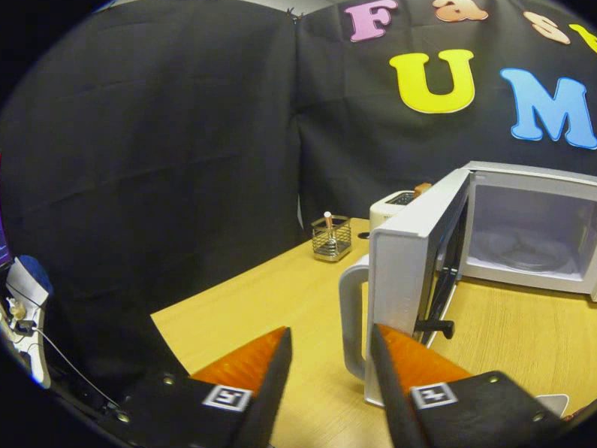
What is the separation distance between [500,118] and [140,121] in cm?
112.1

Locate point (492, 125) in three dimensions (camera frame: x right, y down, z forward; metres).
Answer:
(0.602, -0.376, 0.543)

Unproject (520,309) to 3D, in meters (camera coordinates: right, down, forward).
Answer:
(0.362, 0.162, 0.257)

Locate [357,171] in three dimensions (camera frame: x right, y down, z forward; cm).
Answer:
(22.6, -23.9, 93.3)

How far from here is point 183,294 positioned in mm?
772

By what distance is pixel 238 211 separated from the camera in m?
0.89

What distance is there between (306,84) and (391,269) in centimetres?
109.0

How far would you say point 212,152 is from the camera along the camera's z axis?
77.6 centimetres

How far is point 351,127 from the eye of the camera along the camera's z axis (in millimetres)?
889

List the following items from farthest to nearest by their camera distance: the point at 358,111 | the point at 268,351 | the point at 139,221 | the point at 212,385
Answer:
1. the point at 358,111
2. the point at 139,221
3. the point at 268,351
4. the point at 212,385

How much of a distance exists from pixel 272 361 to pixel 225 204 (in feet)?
2.63

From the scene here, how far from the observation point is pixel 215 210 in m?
0.82

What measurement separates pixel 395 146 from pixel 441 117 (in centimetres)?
21.7

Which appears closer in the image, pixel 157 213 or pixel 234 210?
pixel 157 213

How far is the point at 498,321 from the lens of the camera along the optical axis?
0.846 ft

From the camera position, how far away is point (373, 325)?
13.2cm

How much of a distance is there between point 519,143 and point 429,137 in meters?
0.32

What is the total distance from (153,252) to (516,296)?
37.10 inches

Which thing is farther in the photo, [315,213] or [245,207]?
[315,213]

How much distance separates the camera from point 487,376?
5.3cm

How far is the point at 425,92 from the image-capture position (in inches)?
26.10

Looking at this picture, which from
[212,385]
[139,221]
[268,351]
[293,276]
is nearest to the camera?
[212,385]

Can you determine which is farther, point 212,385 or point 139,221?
point 139,221
